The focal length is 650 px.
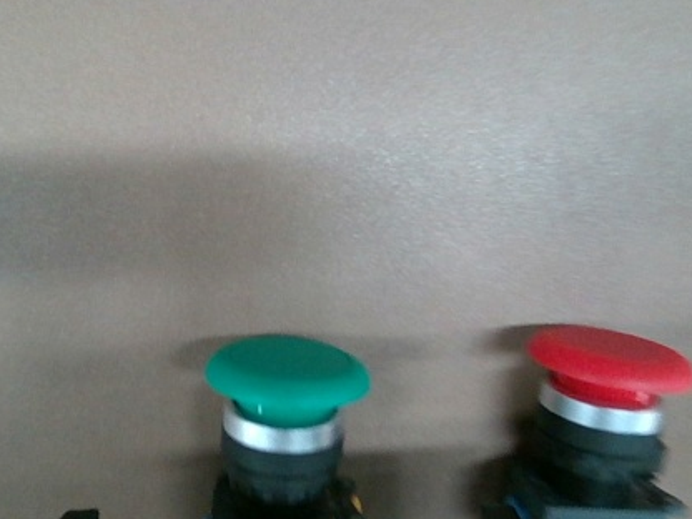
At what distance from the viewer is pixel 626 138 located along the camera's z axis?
0.566ft

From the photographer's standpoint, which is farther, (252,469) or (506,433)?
(506,433)

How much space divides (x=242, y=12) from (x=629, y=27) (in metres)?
0.100

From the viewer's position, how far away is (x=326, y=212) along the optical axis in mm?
167

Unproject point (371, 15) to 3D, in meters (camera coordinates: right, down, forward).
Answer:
(0.006, -0.061, 0.163)

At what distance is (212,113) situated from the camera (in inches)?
6.38

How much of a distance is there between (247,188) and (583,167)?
8.8 centimetres

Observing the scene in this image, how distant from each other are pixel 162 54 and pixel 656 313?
14.8cm

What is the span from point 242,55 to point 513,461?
0.419 ft

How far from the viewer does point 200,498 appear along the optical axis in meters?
0.172

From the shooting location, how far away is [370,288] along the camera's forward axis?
0.170 metres

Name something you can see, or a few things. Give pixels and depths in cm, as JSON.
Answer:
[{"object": "green button", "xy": [283, 498], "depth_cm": 14.8}]

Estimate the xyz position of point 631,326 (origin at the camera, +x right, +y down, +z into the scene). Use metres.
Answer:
(0.079, 0.019, 0.178)

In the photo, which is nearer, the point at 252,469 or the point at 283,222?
the point at 252,469

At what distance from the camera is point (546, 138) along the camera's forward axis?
6.71 inches

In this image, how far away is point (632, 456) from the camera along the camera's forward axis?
151 millimetres

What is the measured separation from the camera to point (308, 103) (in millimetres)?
164
